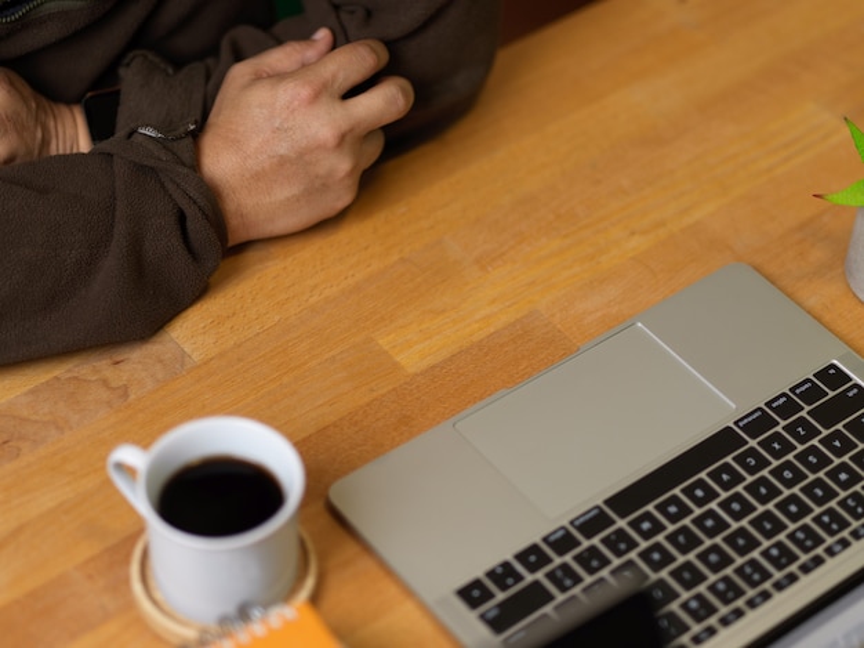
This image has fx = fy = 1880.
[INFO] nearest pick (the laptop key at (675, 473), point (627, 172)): laptop key at (675, 473)
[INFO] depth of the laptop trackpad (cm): 109.7
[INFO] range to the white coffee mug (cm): 94.9
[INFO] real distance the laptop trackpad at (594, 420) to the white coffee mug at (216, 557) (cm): 25.9
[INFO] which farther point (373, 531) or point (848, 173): point (848, 173)
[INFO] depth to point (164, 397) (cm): 111.7
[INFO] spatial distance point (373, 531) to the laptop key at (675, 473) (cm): 17.6
